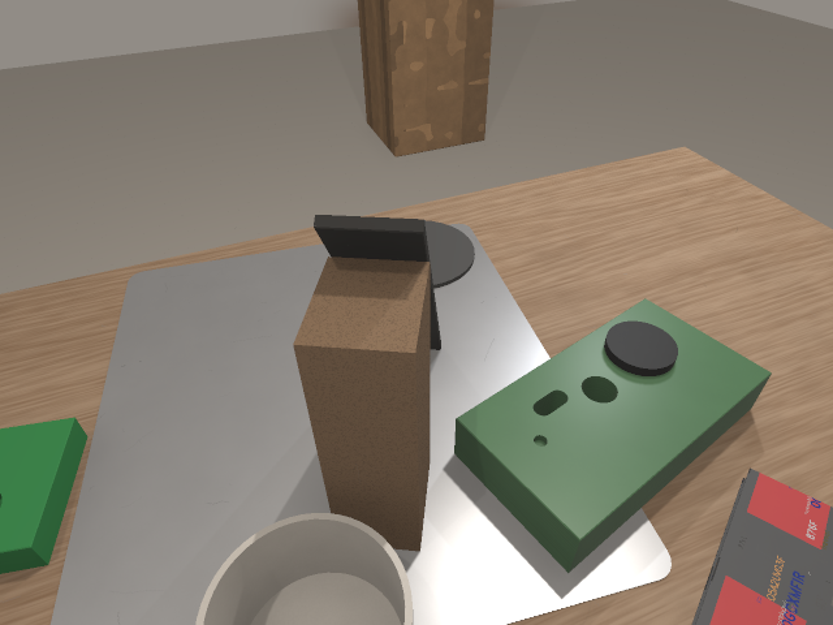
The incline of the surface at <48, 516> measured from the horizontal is 89 deg.
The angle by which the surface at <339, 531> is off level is 90 deg.
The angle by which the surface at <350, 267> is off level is 0 deg.
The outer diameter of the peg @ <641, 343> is 0.043 m.
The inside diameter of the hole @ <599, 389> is 0.021 m.
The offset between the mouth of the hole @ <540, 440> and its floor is 0.004 m.
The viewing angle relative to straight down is 49 deg.
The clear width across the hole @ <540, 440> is 0.007 m.
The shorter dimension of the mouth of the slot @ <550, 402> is 0.011 m.
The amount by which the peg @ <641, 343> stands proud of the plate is 0.007 m.
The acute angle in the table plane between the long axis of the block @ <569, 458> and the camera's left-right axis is 37 deg.
